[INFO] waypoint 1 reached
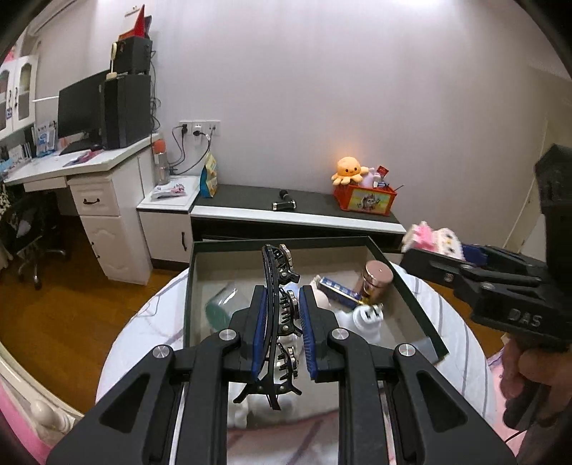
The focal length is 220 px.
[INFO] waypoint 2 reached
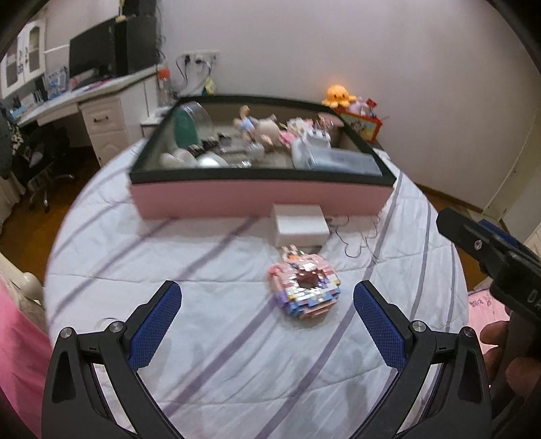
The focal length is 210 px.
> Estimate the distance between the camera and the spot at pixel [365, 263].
Around 7.5 inches.
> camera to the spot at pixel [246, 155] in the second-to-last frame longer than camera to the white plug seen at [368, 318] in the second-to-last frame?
Yes.
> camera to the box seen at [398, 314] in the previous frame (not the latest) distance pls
The camera is 10.6 inches from the box seen at [398, 314] in the previous frame (not the latest).
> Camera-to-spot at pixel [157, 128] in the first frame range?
Depth: 41.3 inches.
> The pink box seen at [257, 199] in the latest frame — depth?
I'd say 7.6 inches.
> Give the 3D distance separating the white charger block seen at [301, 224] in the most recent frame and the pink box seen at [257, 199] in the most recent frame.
Around 1.8 inches.
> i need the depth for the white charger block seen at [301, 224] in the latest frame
About 7.4 inches.
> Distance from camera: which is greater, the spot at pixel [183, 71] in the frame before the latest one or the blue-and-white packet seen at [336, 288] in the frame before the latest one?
The spot at pixel [183, 71] in the frame before the latest one is further away.
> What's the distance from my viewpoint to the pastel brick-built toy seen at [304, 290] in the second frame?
It's about 5.7 inches away.
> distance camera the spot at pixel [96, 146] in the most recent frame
That's 33.0 inches.
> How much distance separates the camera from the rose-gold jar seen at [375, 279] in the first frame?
Somewhere near 10.8 inches.
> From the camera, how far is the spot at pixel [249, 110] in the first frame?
Close to 41.7 inches.
